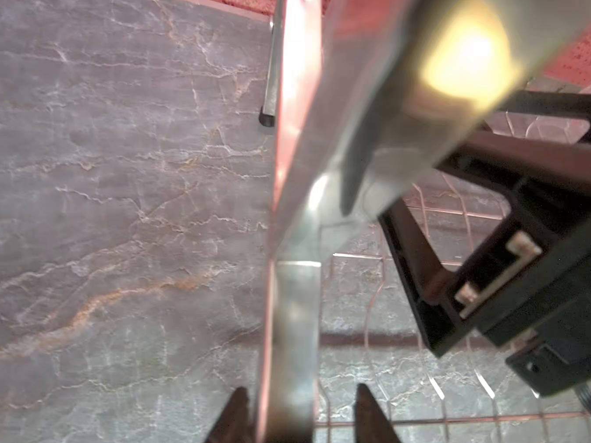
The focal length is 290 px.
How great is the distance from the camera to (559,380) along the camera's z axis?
0.08 meters

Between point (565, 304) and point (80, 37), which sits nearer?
point (565, 304)

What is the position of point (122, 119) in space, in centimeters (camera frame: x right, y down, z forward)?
(-13.4, -7.3, 23.5)

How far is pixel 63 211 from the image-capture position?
20.2cm

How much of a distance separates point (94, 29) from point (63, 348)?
0.24 meters

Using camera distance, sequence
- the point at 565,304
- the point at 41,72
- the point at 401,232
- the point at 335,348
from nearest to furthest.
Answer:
the point at 565,304, the point at 401,232, the point at 335,348, the point at 41,72

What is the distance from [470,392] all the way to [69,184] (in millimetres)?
324

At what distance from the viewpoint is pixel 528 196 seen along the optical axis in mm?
66

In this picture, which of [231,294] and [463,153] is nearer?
[463,153]

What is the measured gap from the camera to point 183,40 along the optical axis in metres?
0.28

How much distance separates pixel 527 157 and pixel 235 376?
18.7 cm

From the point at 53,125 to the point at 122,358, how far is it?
16.4 centimetres

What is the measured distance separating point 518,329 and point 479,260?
18mm

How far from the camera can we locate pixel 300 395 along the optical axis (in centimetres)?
6.8

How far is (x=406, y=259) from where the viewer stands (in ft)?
0.33

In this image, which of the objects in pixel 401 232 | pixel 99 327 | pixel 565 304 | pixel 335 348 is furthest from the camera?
pixel 335 348

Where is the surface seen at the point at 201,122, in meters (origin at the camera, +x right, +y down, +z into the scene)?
(-0.077, -0.076, 0.250)

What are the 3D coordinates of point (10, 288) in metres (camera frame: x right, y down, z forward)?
(-0.170, 0.038, 0.180)

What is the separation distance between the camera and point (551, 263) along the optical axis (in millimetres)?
61

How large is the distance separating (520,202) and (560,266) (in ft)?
0.05

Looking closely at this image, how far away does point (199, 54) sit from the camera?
0.27 m

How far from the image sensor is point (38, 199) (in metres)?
0.20

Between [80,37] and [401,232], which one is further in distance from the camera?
[80,37]
